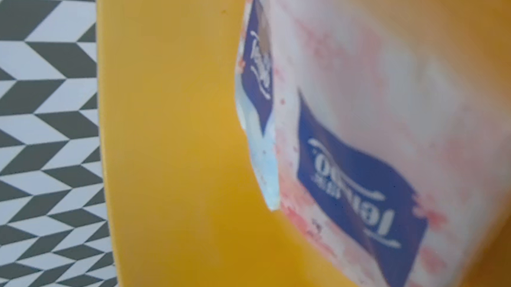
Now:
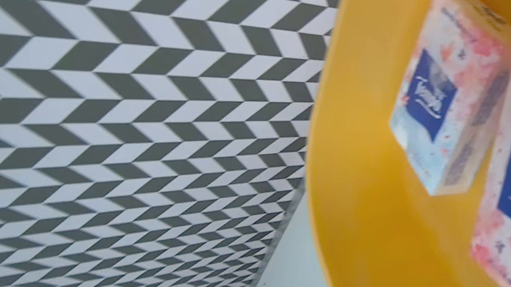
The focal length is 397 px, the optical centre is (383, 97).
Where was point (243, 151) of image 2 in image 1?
[91, 200]
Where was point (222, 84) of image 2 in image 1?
[22, 122]
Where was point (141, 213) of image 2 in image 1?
out of view
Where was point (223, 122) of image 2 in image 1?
[44, 170]
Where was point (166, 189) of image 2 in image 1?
out of view
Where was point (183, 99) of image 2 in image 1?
out of view
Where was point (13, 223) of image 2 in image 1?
out of view
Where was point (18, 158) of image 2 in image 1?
out of view
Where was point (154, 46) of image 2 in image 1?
out of view
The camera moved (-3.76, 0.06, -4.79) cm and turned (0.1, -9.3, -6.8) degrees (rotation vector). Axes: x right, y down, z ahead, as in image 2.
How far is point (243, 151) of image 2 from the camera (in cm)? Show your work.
In image 1: (91, 200)
Lens distortion: small, but non-square pixels can throw off triangulation
Depth ≈ 34.7 cm
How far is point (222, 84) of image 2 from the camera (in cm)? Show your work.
In image 1: (22, 122)
Lens distortion: small
Without the rotation = (22, 122) rotated by (-0.1, 9.3, 6.8) degrees = (125, 85)
Disparity in x = 125 - 222 = -97 px
Pixels from centre = 125 - 383 = -258 px
Depth = (focal length * move right - pixels from centre * move ahead) / disparity = (397 * (-3.76) - (-258) * (-4.79)) / (-97) = (-1492.72 - 1235.82) / (-97) = -2728.54 / (-97) = 28.1 cm
